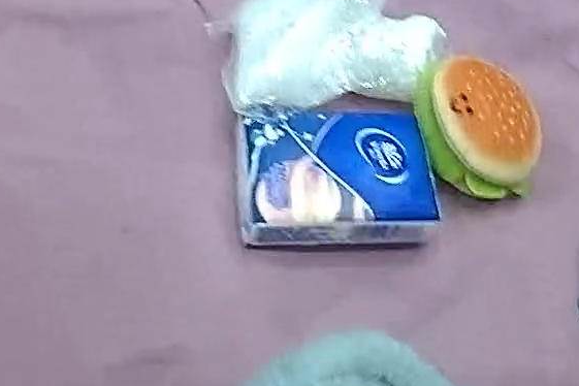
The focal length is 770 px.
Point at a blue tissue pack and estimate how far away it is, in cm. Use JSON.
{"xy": [349, 175], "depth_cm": 28.7}
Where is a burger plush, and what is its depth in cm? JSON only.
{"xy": [481, 124], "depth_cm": 30.1}
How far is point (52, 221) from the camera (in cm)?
27.0
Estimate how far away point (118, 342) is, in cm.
25.6
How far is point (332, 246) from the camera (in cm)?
29.4
